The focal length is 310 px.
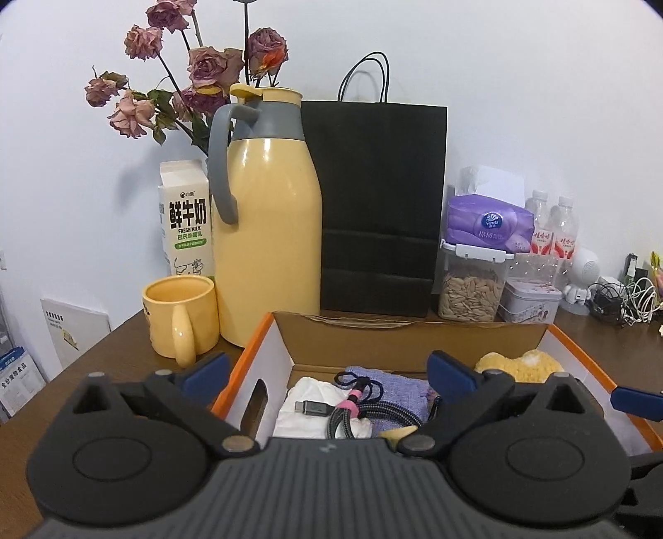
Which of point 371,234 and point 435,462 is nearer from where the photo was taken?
point 435,462

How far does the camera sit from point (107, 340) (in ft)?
1.146

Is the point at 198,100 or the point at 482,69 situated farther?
the point at 482,69

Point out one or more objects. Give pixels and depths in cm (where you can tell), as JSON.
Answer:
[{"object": "purple cloth", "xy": [397, 385], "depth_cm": 28.6}, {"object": "braided cable", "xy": [369, 410]}, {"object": "yellow thermos", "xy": [269, 231], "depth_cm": 32.7}, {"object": "yellow plush", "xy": [518, 362], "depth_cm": 25.5}, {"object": "open cardboard box", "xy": [265, 356], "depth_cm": 26.6}]

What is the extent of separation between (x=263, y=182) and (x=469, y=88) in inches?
17.09

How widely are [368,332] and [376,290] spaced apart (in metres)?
0.171

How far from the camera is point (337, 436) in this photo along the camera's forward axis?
8.45 inches

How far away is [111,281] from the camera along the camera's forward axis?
684mm

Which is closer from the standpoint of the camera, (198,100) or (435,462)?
(435,462)

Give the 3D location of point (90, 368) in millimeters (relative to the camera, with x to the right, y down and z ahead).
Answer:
(-295, 112, 285)

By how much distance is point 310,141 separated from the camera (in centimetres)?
43.4

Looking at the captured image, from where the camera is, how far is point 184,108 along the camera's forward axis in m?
0.414

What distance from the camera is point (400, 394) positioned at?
0.271 m

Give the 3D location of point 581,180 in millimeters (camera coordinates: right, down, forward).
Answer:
(531, -203, 464)

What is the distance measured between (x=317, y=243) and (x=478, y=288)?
0.257m

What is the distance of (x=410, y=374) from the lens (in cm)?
32.8

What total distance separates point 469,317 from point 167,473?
1.577 ft

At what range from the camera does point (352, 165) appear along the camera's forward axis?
434 millimetres
